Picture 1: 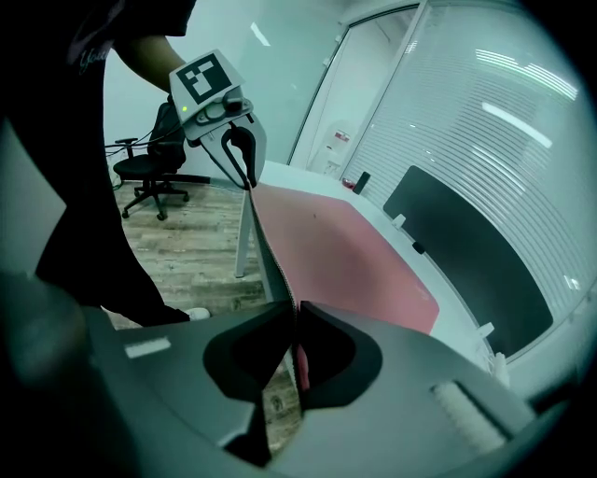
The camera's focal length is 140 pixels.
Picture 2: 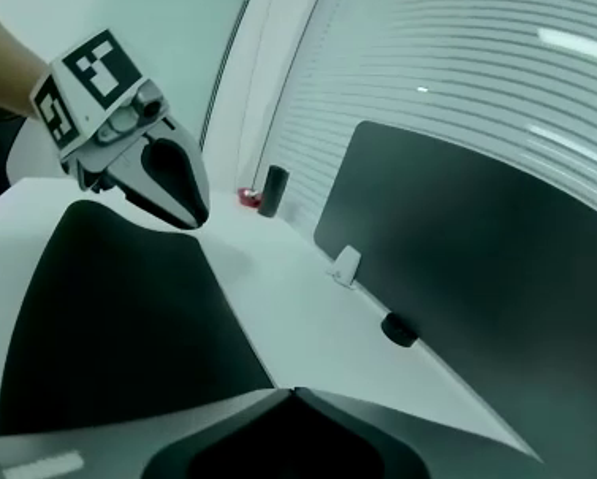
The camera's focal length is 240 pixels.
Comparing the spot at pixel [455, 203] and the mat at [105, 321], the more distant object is the spot at pixel [455, 203].
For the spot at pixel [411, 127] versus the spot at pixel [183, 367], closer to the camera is the spot at pixel [183, 367].
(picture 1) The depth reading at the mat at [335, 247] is twenty-four centimetres.
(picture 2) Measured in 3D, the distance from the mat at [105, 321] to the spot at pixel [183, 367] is eight centimetres.
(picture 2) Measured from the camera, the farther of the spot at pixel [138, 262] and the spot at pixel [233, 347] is the spot at pixel [138, 262].
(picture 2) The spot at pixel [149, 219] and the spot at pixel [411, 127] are forty-five centimetres apart.
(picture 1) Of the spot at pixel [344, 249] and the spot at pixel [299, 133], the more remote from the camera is the spot at pixel [299, 133].
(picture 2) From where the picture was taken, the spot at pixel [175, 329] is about nineteen centimetres away.
